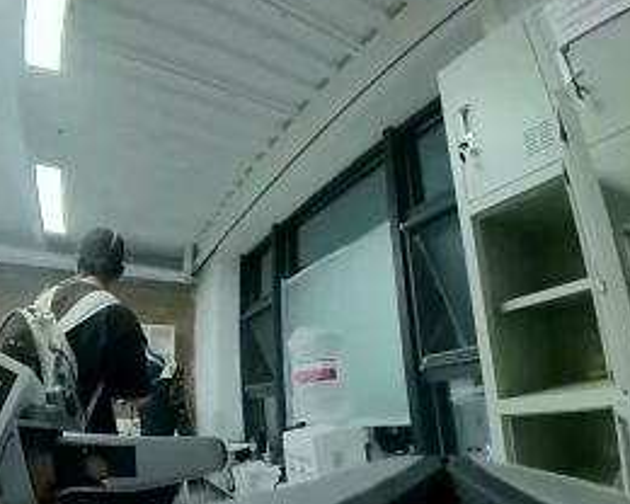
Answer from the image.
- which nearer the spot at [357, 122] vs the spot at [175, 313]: the spot at [357, 122]
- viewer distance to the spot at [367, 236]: 254 cm
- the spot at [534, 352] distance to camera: 79 cm
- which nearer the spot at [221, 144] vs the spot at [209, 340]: the spot at [221, 144]
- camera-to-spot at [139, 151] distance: 316 cm
